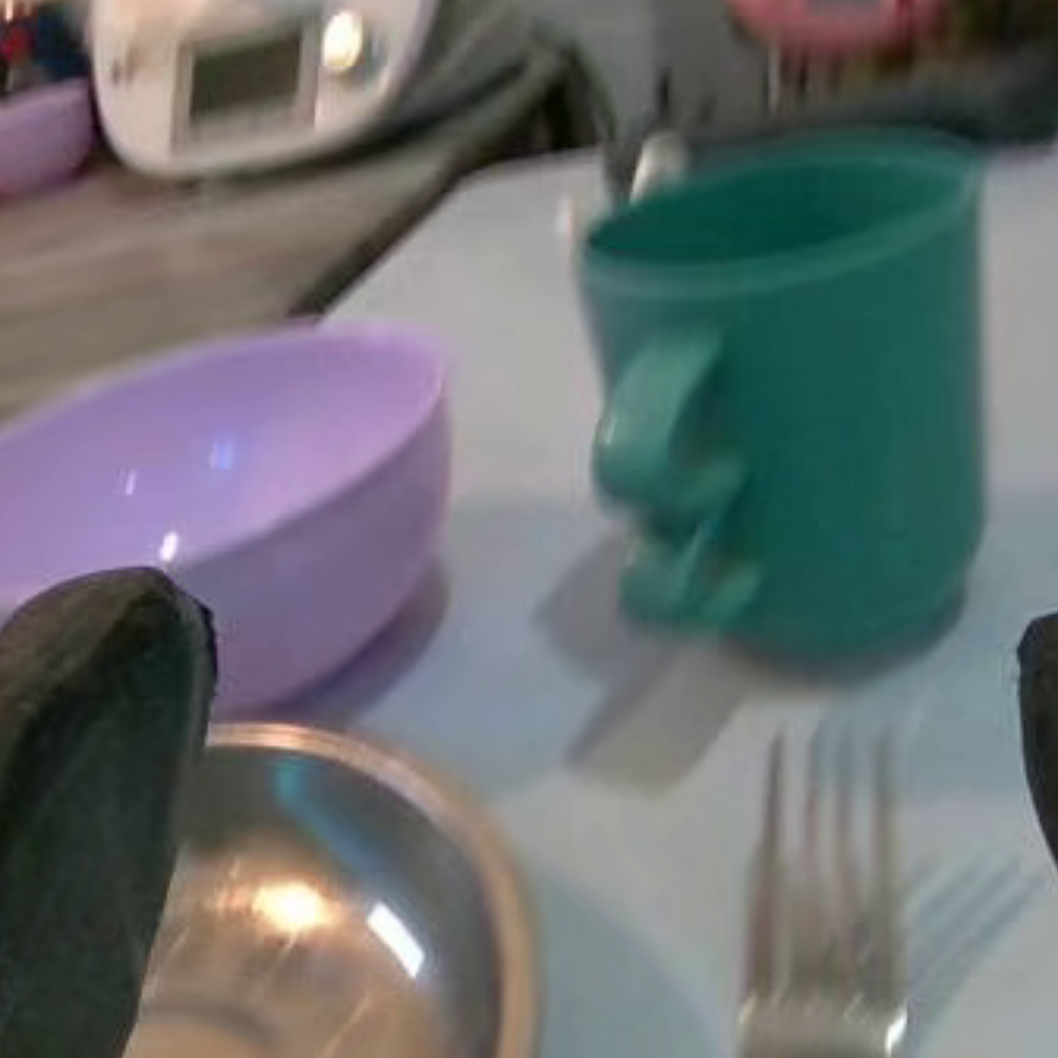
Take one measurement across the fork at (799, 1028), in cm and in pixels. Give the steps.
Physical span ≈ 2.5 cm
Endpoints: (738, 1028), (908, 1028)
Apparent span = 908 - 738 = 170 px
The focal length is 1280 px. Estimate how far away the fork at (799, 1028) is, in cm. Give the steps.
Distance from the camera = focal length * physical span / apparent span = 1280 * 2.5 / 170 = 18.8 cm
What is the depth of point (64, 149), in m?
1.02
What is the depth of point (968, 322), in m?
0.23
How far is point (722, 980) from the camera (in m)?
0.21
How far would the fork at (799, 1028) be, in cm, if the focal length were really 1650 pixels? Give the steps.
Distance from the camera = focal length * physical span / apparent span = 1650 * 2.5 / 170 = 24.3 cm
